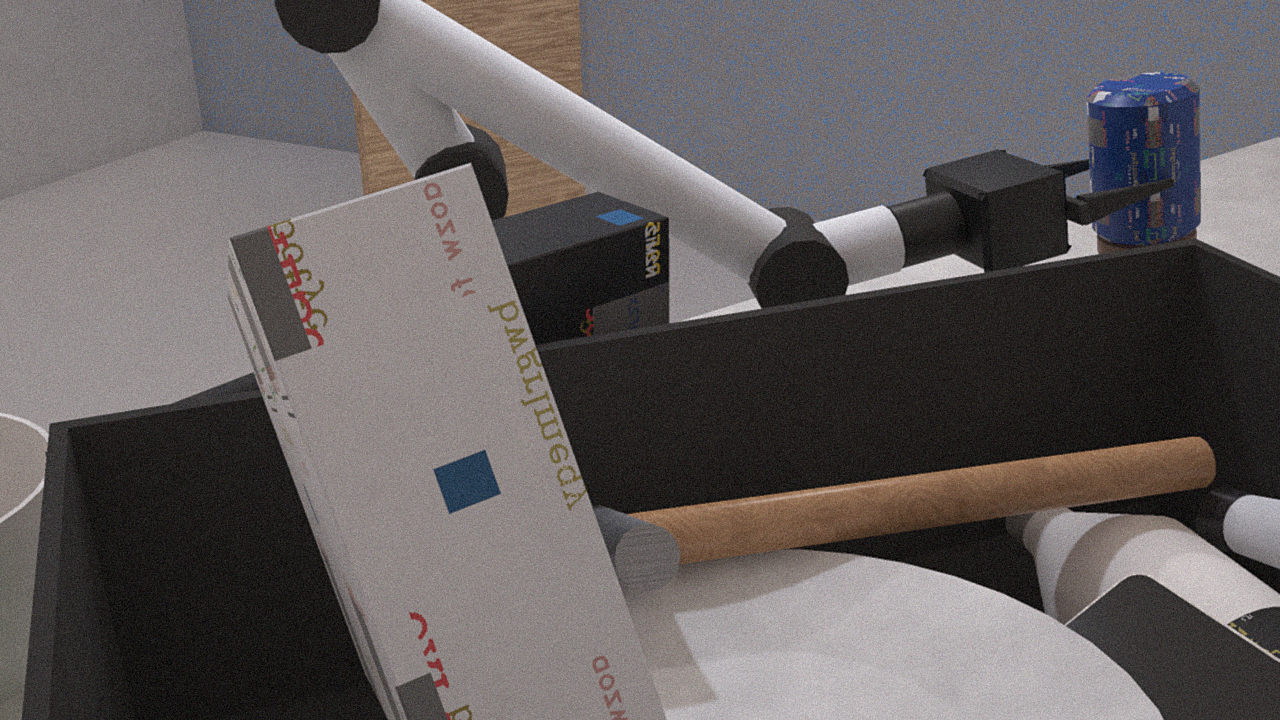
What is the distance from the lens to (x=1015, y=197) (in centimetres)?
83.4

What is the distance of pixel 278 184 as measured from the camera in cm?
391.9

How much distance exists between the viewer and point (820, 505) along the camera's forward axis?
0.58 metres

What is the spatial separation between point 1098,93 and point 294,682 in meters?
0.63

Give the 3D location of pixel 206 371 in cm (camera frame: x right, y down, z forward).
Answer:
(-91.4, 2.4, 275.5)

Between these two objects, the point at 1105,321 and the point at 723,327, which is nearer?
the point at 723,327

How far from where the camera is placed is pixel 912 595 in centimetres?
55.6

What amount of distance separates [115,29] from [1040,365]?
396.7 centimetres

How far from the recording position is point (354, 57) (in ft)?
2.56

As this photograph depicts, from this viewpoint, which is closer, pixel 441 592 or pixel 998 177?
pixel 441 592

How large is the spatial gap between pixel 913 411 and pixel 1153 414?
16.8 centimetres

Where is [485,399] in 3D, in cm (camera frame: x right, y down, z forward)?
(-3.8, 1.0, 31.7)

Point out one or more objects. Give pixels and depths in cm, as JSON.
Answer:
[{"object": "jar", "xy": [1146, 150], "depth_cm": 86.2}, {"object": "box", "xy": [435, 460], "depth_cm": 31.3}]

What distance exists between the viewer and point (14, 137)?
3822 mm

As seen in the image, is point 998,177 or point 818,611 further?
point 998,177

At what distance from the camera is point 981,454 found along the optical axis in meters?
0.74

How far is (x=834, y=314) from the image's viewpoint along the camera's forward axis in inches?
26.07

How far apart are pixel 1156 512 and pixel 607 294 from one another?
37.2 centimetres
